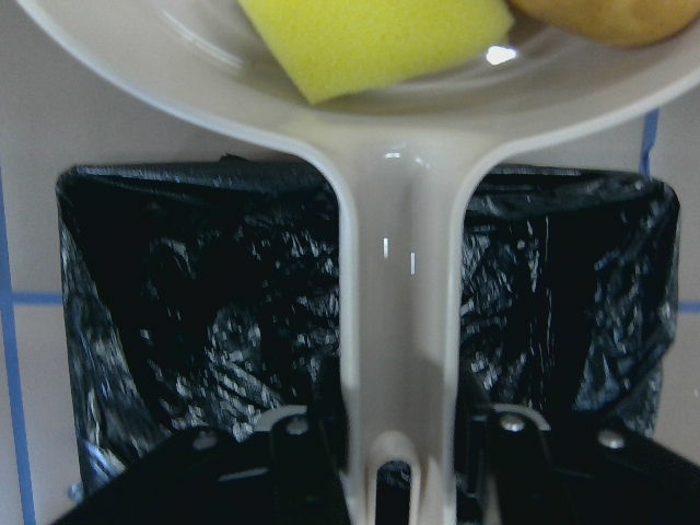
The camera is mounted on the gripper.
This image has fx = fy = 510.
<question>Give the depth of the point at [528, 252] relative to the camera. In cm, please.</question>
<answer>Estimated at 32.9 cm.</answer>
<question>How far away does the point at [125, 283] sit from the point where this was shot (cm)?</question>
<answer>About 32.3 cm from the camera.</answer>
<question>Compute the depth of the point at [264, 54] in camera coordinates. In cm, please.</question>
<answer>Approximately 18.5 cm.</answer>
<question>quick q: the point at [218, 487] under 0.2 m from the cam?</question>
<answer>yes</answer>
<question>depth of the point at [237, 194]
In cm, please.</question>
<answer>Roughly 31.6 cm.</answer>
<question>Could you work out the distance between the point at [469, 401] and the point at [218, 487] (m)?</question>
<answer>My estimate is 0.062 m.</answer>
